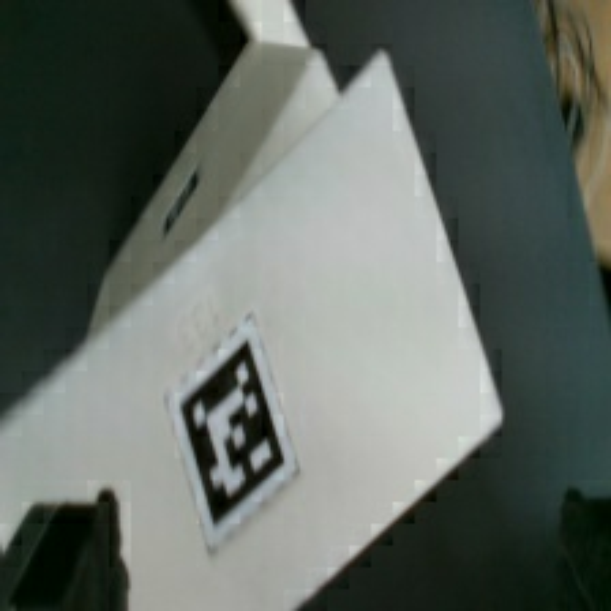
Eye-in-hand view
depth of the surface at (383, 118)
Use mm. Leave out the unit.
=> 105
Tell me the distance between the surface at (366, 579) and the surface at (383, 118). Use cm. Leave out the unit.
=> 30.2
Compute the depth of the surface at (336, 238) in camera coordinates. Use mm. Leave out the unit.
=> 105
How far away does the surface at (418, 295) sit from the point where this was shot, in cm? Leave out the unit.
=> 10.5
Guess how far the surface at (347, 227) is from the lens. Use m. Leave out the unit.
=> 0.105
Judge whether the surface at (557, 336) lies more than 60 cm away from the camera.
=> Nope.
